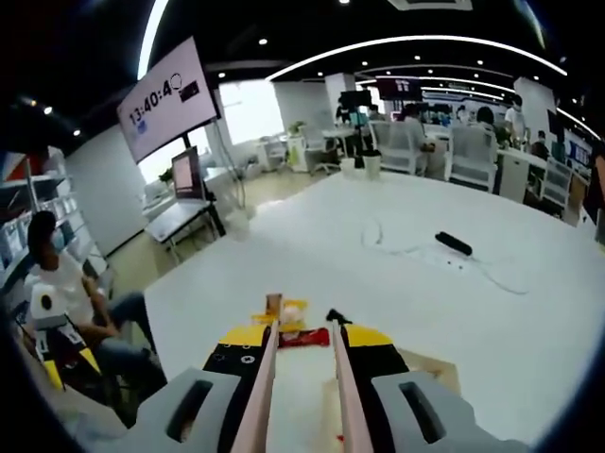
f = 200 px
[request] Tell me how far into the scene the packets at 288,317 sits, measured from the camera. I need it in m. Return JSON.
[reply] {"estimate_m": 0.350}
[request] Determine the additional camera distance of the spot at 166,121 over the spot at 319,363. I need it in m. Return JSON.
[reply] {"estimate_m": 0.258}
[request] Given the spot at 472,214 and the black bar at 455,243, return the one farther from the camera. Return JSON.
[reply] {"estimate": "spot at 472,214"}
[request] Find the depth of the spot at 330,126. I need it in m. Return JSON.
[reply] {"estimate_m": 5.792}
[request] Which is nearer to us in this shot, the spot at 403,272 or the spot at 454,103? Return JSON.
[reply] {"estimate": "spot at 403,272"}
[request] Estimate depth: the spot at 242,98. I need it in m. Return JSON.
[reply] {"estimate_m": 3.992}
